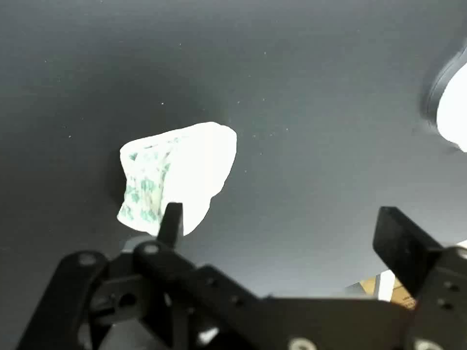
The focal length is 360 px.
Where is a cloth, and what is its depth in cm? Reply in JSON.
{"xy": [176, 162], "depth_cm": 40.0}
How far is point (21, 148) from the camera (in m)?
0.433
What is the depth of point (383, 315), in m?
0.090
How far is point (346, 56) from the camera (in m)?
0.484
